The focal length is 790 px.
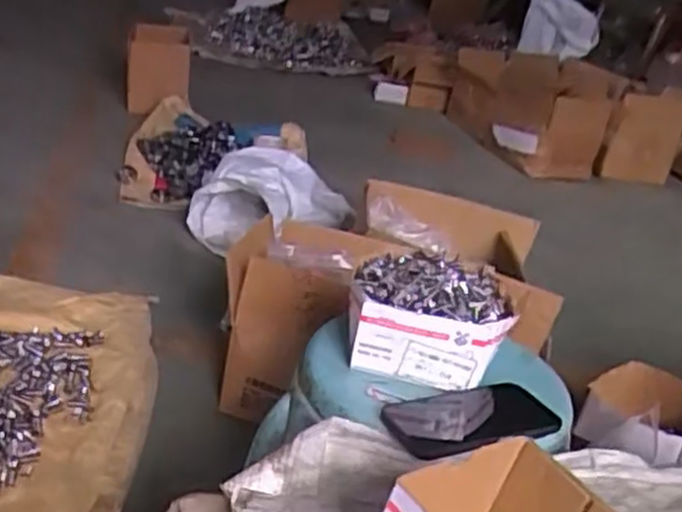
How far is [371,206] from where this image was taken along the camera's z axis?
156.9 centimetres

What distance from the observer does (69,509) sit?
94.2 centimetres

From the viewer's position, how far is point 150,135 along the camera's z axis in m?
2.510

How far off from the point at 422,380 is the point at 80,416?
1.972 ft

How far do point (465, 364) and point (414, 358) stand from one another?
5.1 centimetres

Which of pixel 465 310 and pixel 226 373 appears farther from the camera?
pixel 226 373

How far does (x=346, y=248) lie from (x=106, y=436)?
1.531 feet

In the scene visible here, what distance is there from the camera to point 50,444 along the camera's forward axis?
1082 millimetres

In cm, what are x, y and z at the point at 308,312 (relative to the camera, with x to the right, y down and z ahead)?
(-4.9, 8.3, 114.6)

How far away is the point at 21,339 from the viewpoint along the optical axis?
129.0cm

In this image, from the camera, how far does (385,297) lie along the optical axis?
2.709ft

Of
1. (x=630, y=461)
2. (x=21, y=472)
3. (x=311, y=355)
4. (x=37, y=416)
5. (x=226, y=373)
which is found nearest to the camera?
(x=630, y=461)

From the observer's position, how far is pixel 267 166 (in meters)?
1.721

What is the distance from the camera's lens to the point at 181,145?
2.368m

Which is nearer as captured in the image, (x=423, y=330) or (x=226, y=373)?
(x=423, y=330)

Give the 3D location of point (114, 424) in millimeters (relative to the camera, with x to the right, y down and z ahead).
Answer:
(-338, 250, 1127)

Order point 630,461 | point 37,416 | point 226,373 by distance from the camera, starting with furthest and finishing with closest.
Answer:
point 226,373
point 37,416
point 630,461

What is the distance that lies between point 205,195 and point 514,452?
4.257 feet

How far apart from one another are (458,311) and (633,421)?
37.9 centimetres

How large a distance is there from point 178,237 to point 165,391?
25.82 inches

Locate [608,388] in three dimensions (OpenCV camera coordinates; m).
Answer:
(0.380, 0.194, 1.187)

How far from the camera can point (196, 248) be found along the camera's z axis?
1.878 metres

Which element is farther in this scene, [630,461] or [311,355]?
[311,355]
